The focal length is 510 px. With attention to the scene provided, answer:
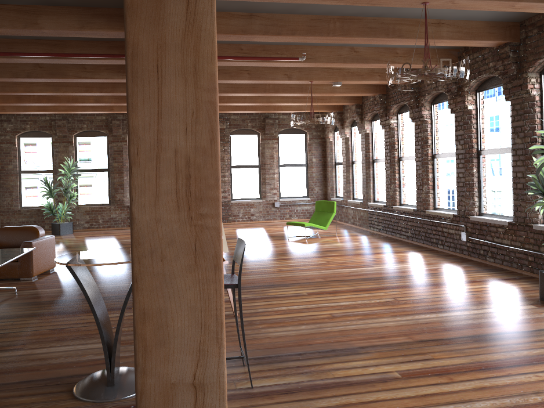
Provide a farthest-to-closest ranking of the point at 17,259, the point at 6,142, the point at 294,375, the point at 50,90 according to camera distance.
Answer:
the point at 6,142 > the point at 50,90 > the point at 17,259 > the point at 294,375

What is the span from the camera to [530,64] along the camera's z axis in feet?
21.6

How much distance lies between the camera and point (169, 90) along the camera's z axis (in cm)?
164

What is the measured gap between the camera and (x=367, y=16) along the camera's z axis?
631cm

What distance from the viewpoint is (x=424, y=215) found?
32.0 feet

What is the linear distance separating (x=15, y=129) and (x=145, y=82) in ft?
46.8

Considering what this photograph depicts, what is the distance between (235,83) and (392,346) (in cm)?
732

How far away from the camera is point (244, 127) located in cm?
1532

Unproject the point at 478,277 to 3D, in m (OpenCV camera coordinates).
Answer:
(2.75, 0.97, 6.89)

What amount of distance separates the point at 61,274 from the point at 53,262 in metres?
0.40

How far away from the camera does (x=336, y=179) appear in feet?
50.6

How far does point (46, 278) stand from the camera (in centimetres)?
774

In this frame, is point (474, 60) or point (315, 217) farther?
point (315, 217)

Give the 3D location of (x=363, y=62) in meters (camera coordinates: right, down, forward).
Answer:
(1.42, -2.20, 7.87)

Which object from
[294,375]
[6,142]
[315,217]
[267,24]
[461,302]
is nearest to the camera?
[294,375]

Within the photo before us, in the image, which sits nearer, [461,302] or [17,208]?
[461,302]

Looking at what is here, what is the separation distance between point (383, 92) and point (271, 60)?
4.79 meters

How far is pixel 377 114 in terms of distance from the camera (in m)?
12.1

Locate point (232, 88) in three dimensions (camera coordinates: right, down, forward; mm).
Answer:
(-802, -2364, 10424)

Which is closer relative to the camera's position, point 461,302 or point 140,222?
point 140,222

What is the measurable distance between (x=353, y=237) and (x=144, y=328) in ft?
33.0

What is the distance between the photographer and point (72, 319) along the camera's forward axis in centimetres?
544

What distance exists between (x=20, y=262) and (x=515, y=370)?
664cm
